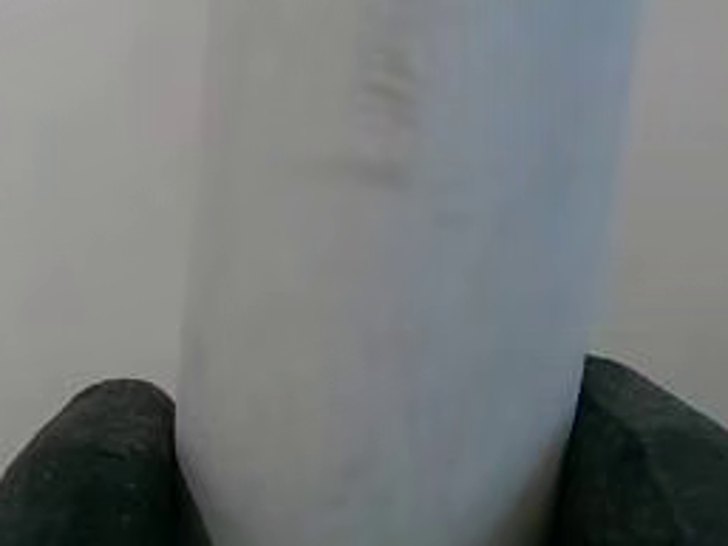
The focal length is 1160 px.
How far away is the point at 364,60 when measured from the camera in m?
0.070

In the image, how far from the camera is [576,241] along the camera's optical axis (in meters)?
0.076

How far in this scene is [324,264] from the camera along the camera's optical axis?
7.2 centimetres

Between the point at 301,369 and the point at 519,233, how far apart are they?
0.053ft

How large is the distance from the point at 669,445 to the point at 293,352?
0.026m

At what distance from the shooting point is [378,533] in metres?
0.075

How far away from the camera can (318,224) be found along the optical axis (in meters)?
0.071

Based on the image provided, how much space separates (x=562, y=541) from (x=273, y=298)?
28mm

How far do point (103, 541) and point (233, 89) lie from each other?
1.18 inches

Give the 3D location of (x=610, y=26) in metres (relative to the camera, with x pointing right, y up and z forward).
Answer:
(0.016, 0.016, 0.074)

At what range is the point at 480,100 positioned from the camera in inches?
2.77

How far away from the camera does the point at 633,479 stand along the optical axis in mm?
77

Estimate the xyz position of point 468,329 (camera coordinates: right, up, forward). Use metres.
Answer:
(0.006, -0.004, 0.073)

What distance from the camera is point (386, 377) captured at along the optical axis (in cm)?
7.2

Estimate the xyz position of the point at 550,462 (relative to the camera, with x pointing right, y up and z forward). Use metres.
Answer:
(0.013, -0.013, 0.081)

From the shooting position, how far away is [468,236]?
0.072 metres
